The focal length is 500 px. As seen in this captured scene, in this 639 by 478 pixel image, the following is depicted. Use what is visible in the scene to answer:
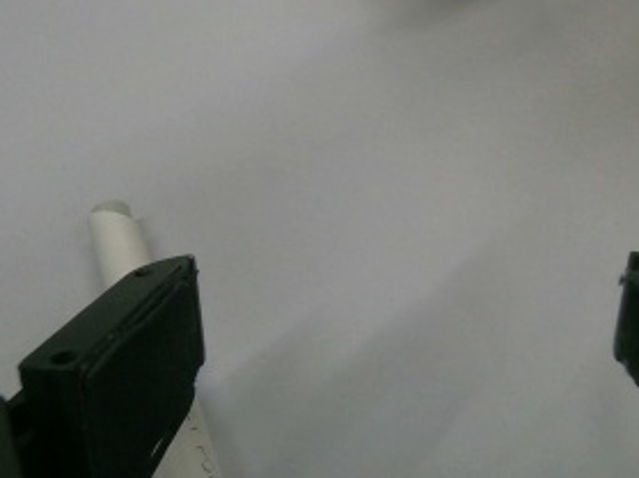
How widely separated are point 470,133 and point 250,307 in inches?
3.83

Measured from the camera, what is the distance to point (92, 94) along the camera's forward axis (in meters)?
0.180

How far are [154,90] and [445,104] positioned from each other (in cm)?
10.4

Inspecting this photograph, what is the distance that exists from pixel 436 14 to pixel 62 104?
5.88 inches

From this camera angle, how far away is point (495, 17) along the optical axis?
0.688ft

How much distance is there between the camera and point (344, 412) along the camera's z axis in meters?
0.121

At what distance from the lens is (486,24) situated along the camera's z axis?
0.679 ft

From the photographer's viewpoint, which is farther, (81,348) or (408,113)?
(408,113)

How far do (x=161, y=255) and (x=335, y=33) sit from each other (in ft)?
0.379

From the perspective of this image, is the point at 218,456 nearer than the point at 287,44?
Yes

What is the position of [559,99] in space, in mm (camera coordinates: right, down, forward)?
(91, -53, 182)

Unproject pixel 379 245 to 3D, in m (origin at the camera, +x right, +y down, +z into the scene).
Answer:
(0.018, 0.002, 0.147)

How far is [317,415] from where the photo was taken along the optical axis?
121mm

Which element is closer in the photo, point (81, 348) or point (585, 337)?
point (81, 348)

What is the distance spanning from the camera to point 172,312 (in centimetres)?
8.0

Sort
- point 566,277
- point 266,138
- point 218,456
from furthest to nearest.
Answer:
point 266,138
point 566,277
point 218,456

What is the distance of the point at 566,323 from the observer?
0.436 ft

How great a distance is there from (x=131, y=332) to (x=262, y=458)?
0.061 meters

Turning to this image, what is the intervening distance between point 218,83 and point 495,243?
113 mm

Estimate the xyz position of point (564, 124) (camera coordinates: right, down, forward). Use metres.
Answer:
(0.089, -0.042, 0.175)

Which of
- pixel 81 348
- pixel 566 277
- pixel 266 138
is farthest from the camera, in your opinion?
pixel 266 138

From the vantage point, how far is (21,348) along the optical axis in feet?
0.428

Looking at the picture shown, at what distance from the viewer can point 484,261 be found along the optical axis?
144 mm
